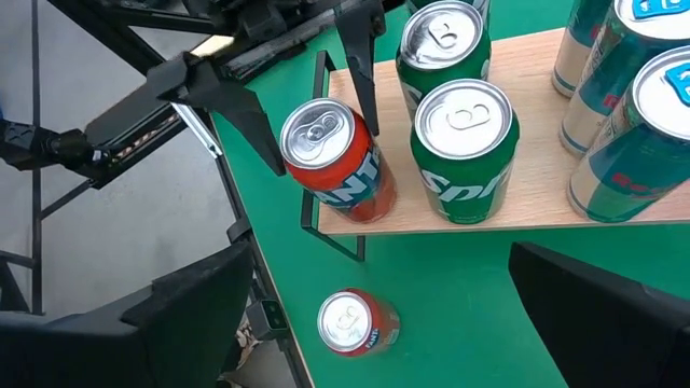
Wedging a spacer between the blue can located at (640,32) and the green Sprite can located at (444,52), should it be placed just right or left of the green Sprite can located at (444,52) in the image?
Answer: Right
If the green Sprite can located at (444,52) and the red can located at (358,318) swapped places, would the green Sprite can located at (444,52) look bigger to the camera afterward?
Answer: No
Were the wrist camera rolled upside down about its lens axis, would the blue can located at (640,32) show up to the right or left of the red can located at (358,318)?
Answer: Left
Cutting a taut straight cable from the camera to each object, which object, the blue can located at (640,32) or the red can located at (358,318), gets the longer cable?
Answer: The red can
